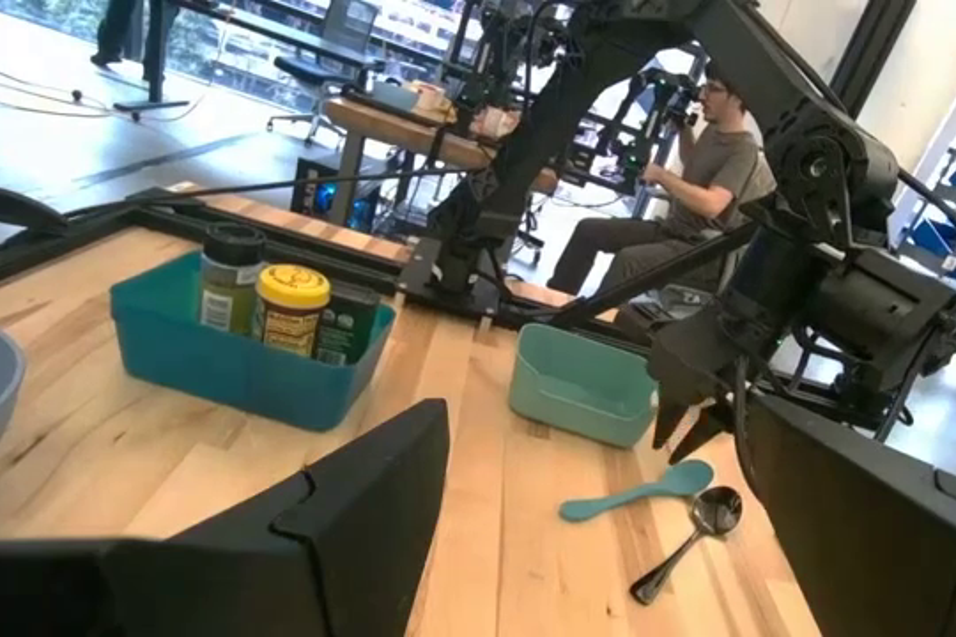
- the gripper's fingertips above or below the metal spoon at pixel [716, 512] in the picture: Above.
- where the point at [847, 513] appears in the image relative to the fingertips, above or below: Below.
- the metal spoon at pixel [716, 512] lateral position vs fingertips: Right 0.129 meters.
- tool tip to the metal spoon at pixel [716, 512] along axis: 0.320 meters.
